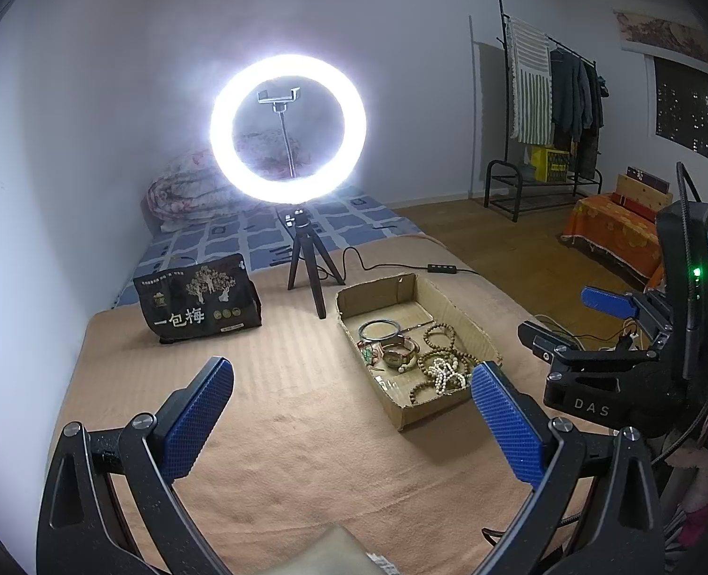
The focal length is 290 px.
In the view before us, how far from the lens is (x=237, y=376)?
1.425 ft

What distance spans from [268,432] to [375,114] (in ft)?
5.99

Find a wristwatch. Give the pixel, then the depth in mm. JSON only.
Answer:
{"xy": [398, 357], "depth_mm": 423}

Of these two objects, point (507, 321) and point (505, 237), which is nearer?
point (507, 321)

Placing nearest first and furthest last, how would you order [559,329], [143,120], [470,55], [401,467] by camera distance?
1. [401,467]
2. [559,329]
3. [143,120]
4. [470,55]

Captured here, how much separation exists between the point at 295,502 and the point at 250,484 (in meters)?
0.06

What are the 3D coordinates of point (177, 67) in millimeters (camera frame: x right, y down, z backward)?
(-950, -1179, -996)

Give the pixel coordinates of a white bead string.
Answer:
[445, 372]

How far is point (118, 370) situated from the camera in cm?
42.4

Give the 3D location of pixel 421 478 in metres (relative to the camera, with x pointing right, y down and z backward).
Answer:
(0.082, 0.229, -0.286)

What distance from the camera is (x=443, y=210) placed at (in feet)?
6.46

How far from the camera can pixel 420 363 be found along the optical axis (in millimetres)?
419

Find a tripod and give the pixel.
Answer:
(287, 127)

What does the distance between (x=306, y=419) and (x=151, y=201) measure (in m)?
1.13

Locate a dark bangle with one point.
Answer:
[378, 330]

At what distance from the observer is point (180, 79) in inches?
41.16

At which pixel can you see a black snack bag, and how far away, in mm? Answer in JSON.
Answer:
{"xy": [198, 299], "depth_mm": 490}

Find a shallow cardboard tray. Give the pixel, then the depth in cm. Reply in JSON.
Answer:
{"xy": [468, 325], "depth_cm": 42.6}

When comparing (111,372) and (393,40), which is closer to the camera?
(111,372)

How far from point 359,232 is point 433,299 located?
46.8 centimetres

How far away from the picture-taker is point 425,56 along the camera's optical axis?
4.793 ft

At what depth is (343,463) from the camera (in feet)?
1.02

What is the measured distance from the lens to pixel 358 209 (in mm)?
1118
